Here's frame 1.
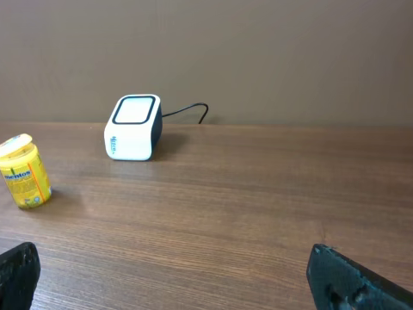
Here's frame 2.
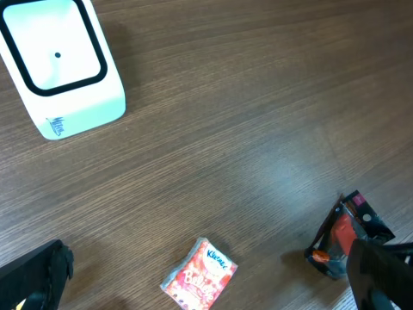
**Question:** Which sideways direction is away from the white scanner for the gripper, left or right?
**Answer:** right

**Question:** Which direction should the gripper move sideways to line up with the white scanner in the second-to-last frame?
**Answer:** left

